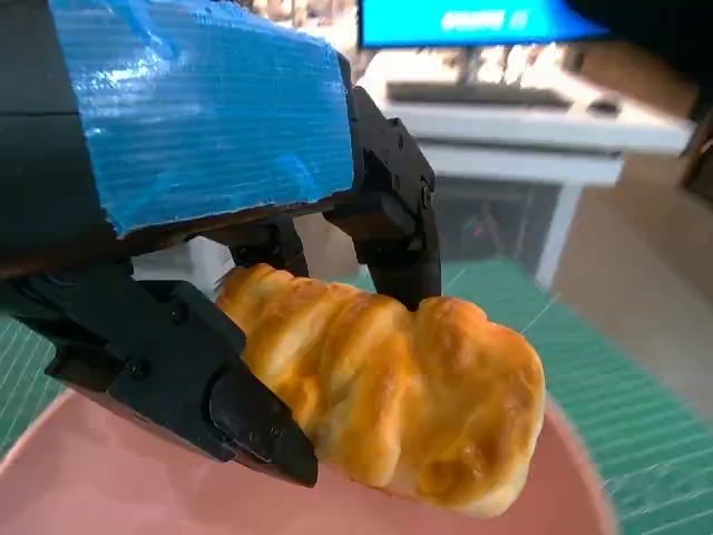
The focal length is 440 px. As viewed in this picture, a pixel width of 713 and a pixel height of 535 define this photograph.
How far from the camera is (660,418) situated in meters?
0.28

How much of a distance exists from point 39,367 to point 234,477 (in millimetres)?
189

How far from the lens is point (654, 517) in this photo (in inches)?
8.83

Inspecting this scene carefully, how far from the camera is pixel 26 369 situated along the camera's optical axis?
0.31 m

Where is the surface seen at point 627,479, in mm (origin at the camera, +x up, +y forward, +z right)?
(-117, 242, 153)

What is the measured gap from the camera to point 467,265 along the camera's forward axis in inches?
17.96

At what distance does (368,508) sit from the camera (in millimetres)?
219

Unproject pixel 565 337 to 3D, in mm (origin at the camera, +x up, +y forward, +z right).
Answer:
(-54, 354, 171)

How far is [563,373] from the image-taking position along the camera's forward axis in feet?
1.04

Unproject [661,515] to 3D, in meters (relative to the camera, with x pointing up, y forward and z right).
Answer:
(-0.128, 0.226, 0.160)

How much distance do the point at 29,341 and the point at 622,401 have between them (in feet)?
1.43

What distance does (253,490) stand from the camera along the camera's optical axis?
0.728 feet

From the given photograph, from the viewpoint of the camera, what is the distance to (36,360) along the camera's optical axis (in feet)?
1.04

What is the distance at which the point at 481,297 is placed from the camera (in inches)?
15.96
